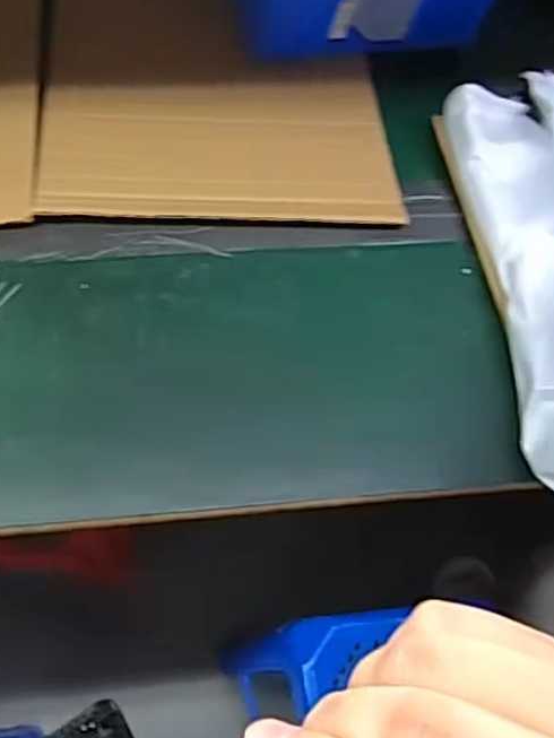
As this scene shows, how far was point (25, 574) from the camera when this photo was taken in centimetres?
123.1

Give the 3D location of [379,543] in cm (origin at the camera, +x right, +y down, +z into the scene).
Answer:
(16.9, 29.8, 124.5)

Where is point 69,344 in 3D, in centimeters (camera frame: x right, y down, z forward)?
(-19.3, -2.3, 63.6)

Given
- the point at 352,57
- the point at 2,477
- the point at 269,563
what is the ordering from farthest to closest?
1. the point at 269,563
2. the point at 352,57
3. the point at 2,477

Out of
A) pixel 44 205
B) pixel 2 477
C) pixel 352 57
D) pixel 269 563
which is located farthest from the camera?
pixel 269 563

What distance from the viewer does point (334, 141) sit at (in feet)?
2.695

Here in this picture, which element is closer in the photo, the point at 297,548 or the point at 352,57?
the point at 352,57

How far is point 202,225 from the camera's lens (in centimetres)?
71.3

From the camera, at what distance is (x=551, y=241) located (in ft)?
2.388

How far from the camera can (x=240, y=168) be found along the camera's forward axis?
0.786m

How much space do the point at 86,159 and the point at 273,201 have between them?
20.7 cm

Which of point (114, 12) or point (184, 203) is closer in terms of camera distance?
point (184, 203)

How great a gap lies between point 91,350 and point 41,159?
0.763 feet

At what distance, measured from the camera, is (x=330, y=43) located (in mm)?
867

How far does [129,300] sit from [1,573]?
82.5 cm

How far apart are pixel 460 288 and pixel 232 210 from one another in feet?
0.823

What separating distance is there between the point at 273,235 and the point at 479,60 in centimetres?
52.4

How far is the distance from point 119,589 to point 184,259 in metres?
0.716

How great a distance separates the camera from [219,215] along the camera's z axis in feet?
2.364

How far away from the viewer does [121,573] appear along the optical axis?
3.897 ft

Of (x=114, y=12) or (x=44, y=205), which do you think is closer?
(x=44, y=205)

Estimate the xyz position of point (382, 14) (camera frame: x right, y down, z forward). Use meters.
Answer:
(0.119, -0.415, 0.847)

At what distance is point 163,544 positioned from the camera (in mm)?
1183
